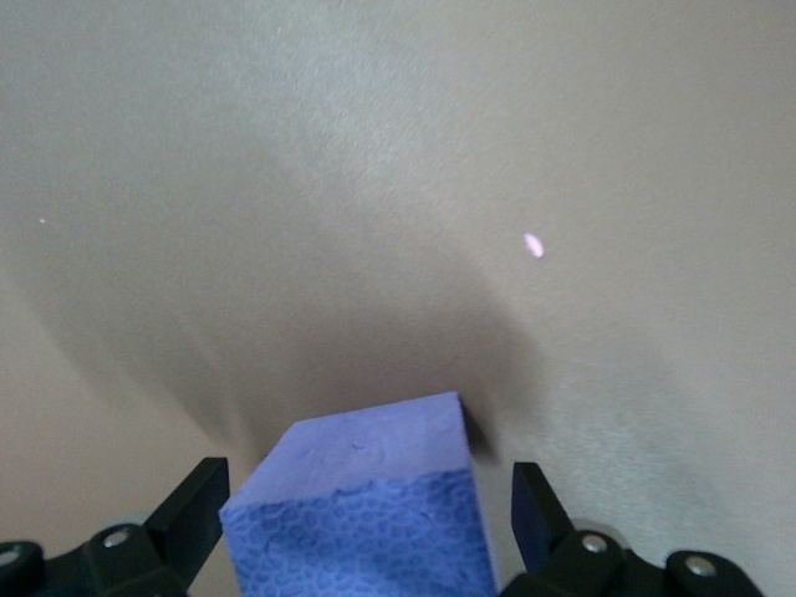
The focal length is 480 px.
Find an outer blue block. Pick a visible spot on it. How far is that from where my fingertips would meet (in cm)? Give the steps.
Where the fingertips would meet: at (371, 486), depth ~ 16.4 cm
Outer blue block: at (361, 504), depth ~ 10.9 cm
Ahead = object depth - fingertip depth = 10.9 - 16.4 = -5.5 cm
Right of the fingertips ~ 0.1 cm
Down from the fingertips ~ -1.7 cm
Straight-line distance = sqrt(ahead**2 + right**2 + down**2) = sqrt((-5.5)**2 + 0.1**2 + (-1.7)**2) = 5.8 cm
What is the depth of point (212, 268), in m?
0.17
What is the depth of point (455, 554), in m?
0.11
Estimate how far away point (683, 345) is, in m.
0.16
